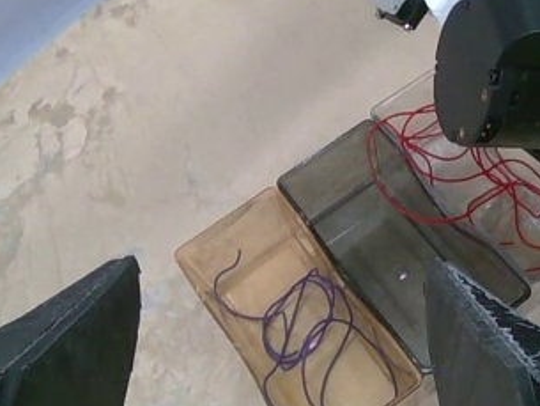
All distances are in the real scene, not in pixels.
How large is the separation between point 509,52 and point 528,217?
279 millimetres

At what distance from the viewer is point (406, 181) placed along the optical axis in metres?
0.511

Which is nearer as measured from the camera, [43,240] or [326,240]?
[326,240]

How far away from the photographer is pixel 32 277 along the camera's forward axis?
55.0 centimetres

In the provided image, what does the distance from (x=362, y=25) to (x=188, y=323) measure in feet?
0.956

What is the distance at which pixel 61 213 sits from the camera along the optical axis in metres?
0.573

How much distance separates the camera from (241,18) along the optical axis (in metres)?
0.629

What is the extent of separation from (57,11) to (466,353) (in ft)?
2.156

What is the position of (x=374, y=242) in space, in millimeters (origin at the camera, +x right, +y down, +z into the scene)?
(75, 27, 493)

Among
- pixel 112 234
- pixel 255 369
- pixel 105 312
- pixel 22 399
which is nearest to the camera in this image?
pixel 22 399

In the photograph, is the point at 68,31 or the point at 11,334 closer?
the point at 11,334

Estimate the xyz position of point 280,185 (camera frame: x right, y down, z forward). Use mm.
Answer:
(8, -13, 479)

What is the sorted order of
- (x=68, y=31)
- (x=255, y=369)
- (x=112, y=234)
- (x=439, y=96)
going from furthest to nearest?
(x=68, y=31), (x=112, y=234), (x=255, y=369), (x=439, y=96)

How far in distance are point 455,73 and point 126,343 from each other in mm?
173

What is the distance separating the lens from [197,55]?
0.619 meters

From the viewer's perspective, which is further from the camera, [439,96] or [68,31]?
[68,31]

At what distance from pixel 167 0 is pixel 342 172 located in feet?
0.911

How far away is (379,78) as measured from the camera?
561mm

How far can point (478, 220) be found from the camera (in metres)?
0.482

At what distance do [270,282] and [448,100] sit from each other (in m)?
0.259

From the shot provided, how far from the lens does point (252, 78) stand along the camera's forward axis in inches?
23.32

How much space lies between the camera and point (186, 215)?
0.544 m

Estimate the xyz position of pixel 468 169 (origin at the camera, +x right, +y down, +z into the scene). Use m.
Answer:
(0.147, -0.025, 0.504)
